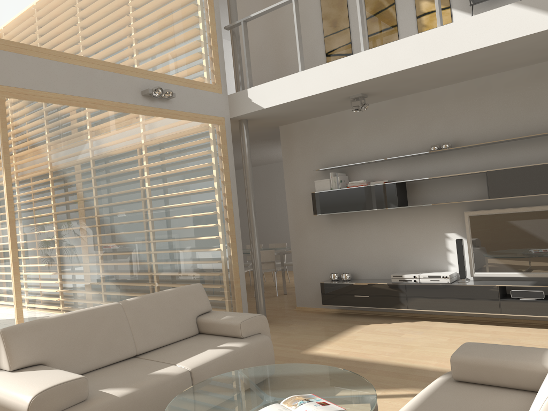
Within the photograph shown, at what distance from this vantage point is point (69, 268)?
427 centimetres

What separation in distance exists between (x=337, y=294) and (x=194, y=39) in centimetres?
364

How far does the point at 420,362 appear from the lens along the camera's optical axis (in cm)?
417

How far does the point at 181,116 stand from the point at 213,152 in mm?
608

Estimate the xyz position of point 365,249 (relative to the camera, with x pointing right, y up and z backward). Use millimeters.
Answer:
(1193, -570, -6205)

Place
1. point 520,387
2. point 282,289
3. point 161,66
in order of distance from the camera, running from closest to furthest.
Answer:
point 520,387 → point 161,66 → point 282,289

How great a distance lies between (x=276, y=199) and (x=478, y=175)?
6.96 meters

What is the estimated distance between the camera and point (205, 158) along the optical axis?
5703 mm

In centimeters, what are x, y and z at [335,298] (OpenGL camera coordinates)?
(80, -121, -616)

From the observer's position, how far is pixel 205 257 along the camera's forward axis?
5554 mm

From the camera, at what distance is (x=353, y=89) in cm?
523

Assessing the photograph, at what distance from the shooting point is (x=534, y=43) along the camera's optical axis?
419 cm

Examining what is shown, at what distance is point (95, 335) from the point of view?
11.3 ft

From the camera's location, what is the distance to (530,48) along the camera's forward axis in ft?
14.2

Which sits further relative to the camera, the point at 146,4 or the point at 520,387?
the point at 146,4

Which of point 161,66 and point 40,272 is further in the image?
point 161,66

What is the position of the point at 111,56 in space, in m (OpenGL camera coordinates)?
(-1.64, 1.50, -4.80)

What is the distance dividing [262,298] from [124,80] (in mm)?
3145

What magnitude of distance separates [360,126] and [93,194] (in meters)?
3.41

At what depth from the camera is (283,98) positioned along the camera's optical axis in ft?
18.2

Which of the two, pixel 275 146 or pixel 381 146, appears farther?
pixel 275 146

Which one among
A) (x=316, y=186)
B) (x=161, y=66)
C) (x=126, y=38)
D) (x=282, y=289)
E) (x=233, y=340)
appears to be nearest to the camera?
(x=233, y=340)

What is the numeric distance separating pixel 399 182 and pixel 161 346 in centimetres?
325
